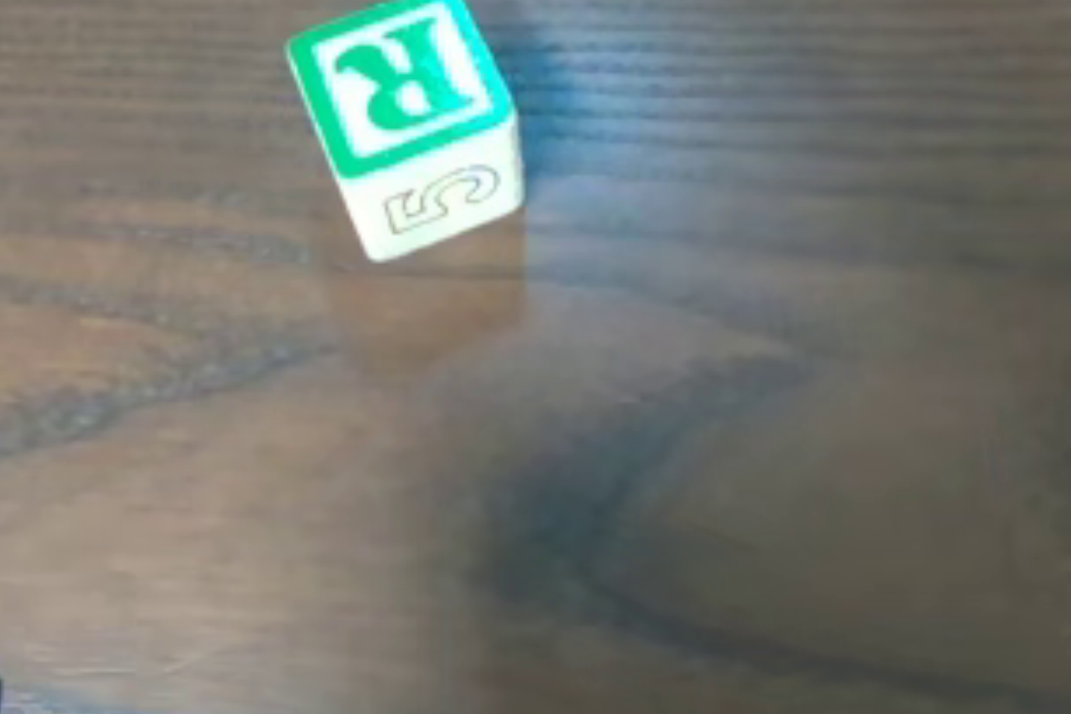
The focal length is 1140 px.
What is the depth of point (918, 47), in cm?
21.4
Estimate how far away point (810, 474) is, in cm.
18.0
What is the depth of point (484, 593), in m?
0.174
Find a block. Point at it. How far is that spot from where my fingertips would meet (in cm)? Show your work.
Where the fingertips would meet: at (515, 660), depth: about 9.5 cm
Block: at (400, 85), depth: about 18.0 cm
Forward = object depth - fingertip depth = 18.0 - 9.5 = 8.5 cm
Right of the fingertips: about -1.8 cm
Down from the fingertips: about -6.0 cm
Distance = sqrt(forward^2 + right^2 + down^2) = sqrt(8.5^2 + (-1.8)^2 + (-6.0)^2) = 10.6 cm
